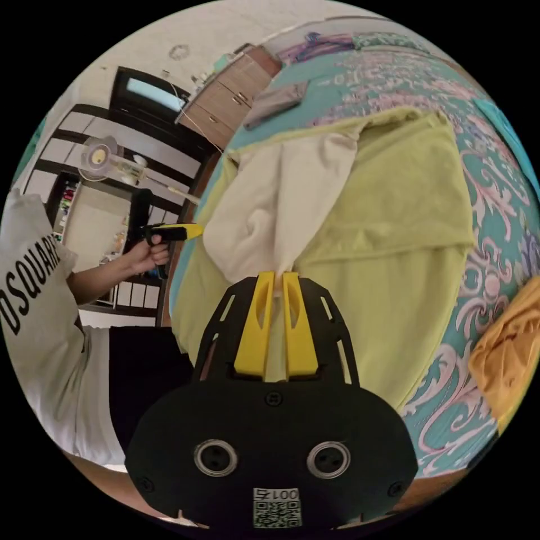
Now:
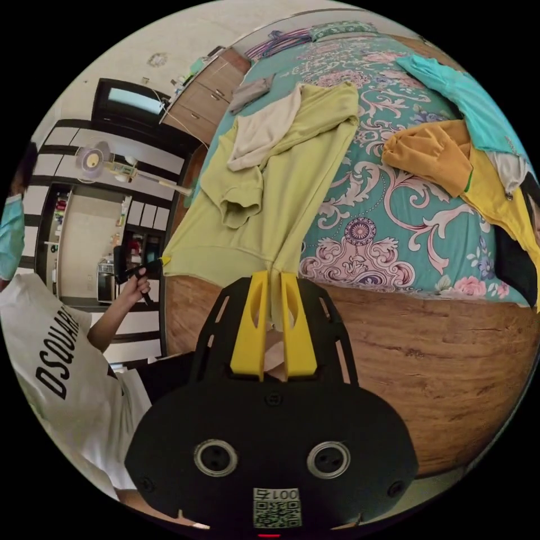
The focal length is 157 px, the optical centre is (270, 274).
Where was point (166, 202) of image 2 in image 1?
[176, 207]
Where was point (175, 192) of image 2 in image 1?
[186, 199]
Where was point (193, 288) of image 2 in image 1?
hidden
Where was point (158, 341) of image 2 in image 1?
hidden
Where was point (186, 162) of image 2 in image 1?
[202, 167]
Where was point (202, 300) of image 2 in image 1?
hidden
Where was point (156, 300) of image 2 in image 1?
[155, 306]
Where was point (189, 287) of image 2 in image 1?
hidden
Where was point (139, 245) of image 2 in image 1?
hidden
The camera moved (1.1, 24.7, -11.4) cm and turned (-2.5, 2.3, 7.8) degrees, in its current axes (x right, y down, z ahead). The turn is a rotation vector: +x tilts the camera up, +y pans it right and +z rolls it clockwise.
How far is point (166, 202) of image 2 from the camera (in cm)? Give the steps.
Match in image 1: (176, 207)
Lens distortion: too large to triangulate
Estimated depth ≈ 203.6 cm
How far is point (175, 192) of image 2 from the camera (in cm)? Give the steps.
Match in image 1: (186, 199)
Lens distortion: too large to triangulate
Estimated depth ≈ 210.8 cm
